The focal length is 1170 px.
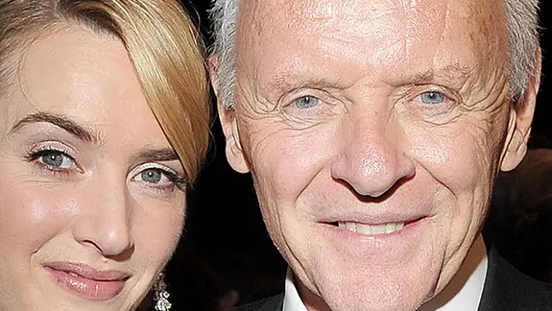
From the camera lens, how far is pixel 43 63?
1.92 meters

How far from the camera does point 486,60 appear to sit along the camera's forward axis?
1.63 meters

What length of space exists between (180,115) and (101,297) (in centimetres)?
33

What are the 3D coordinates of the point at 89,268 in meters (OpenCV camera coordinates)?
(-0.31, 0.19, 1.91)

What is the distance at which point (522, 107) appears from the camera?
1755mm

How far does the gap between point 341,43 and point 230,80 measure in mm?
263

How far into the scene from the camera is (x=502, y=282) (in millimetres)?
1776

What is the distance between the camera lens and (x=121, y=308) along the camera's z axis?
6.50 ft

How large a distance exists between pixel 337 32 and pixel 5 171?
0.65 metres

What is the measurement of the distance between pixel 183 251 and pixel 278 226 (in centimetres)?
274

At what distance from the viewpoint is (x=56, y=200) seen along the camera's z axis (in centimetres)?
188

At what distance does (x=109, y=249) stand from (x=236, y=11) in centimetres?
44

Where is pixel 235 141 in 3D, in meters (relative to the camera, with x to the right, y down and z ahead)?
(-0.06, -0.02, 1.83)

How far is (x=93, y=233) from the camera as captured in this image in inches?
74.3

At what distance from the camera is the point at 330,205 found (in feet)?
5.28

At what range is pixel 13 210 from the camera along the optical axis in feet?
6.23

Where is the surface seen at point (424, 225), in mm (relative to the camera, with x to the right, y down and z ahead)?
(203, 95, 1613)

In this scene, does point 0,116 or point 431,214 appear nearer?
point 431,214

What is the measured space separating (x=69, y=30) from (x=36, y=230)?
34 centimetres

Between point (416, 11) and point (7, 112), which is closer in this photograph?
point (416, 11)
